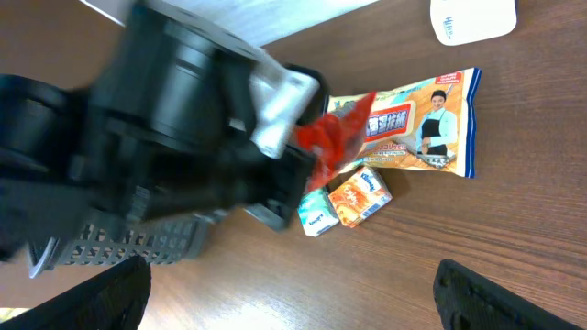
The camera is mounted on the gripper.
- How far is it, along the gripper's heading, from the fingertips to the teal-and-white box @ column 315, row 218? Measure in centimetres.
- 29.7cm from the fingertips.
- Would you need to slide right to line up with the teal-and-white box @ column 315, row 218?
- Yes
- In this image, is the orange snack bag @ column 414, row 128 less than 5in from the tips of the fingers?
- No
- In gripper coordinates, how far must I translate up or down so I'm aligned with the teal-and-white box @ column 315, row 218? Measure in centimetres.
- The gripper should go 18.5cm down.
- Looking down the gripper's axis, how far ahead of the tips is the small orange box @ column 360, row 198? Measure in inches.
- Roughly 10.9in ahead of the tips.
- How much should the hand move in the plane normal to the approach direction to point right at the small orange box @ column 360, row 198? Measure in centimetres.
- It's 9.3cm to the right and 13.8cm down in the gripper's frame.
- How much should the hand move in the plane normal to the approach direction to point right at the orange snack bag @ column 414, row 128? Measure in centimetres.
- The in-plane displacement from the gripper axis to the orange snack bag @ column 414, row 128 amounts to 15.3cm to the right and 4.3cm down.
